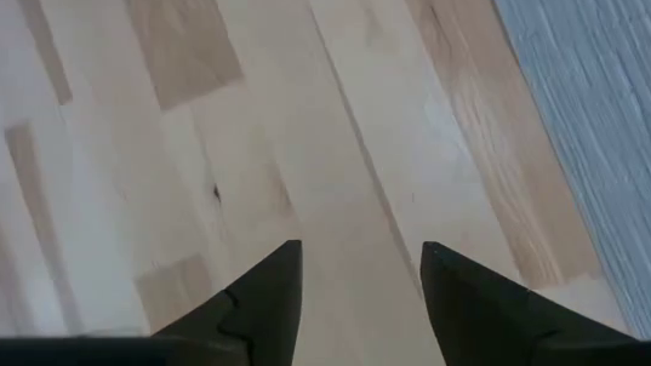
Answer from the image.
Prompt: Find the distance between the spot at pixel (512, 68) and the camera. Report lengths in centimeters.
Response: 18.9 cm.

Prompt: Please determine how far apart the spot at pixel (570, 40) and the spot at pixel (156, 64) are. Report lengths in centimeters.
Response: 20.8 cm.

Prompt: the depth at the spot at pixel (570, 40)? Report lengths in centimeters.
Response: 18.5 cm.

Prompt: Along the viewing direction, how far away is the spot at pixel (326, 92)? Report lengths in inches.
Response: 8.0 in.

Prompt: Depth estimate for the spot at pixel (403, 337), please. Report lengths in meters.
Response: 0.196 m.

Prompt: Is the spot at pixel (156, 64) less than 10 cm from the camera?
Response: No.

